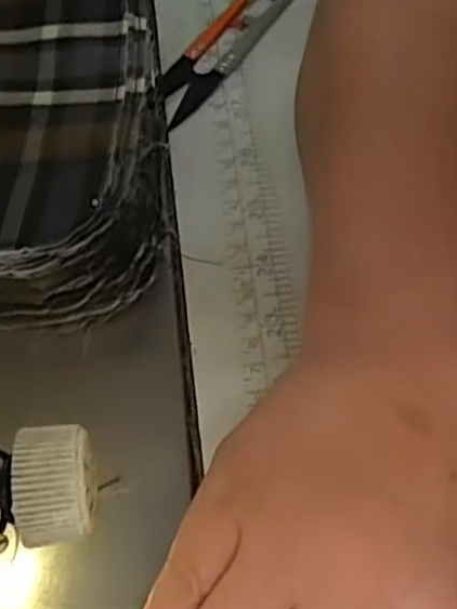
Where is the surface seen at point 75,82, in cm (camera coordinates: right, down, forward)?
(-5.3, -7.7, 26.4)

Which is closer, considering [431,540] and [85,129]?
[431,540]

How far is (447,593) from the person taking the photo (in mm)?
180

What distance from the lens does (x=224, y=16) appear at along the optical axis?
33.6cm

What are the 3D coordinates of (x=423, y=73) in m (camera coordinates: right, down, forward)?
(0.065, -0.077, 0.253)

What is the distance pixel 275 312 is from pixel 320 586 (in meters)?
0.12

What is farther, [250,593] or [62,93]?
[62,93]

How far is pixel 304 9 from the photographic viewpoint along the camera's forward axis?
13.52 inches

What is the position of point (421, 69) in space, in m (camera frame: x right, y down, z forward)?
(0.064, -0.078, 0.253)

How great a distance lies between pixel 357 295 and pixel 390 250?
0.02 meters

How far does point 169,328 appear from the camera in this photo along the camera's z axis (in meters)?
0.28

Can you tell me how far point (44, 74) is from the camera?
26.8 cm

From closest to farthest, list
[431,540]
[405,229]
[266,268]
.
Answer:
[431,540] → [405,229] → [266,268]

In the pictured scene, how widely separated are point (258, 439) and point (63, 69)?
0.15 m

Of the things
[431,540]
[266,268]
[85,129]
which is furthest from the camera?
[266,268]

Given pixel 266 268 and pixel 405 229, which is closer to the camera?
pixel 405 229

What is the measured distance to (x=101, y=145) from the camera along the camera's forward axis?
250mm

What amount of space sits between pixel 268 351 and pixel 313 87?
9.9 cm

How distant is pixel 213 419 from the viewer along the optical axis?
10.44 inches

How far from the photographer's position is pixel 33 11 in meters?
0.28

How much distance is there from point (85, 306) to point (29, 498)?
14.7 centimetres

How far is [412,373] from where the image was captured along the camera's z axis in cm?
20.8

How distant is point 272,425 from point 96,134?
116mm
